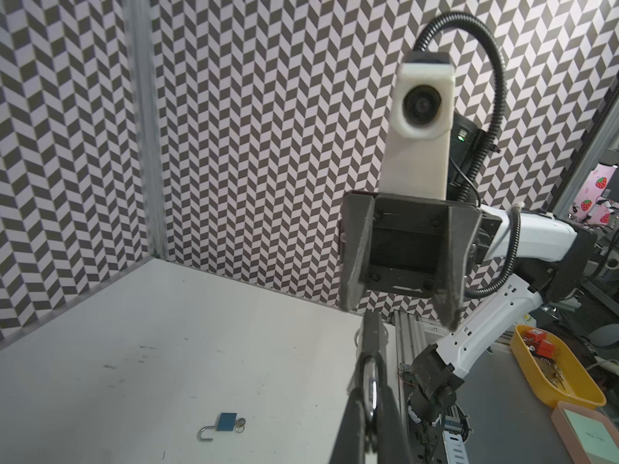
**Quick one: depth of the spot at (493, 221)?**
0.249m

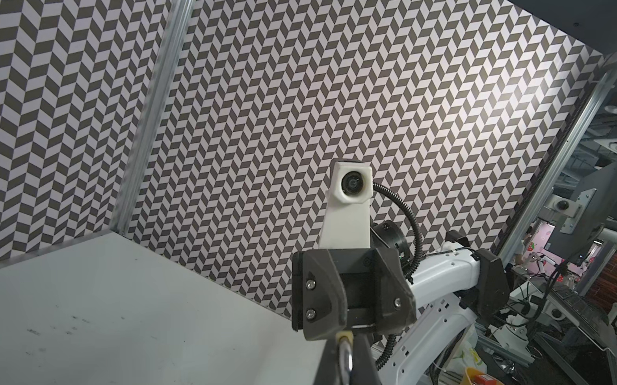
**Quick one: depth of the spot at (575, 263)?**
0.470m

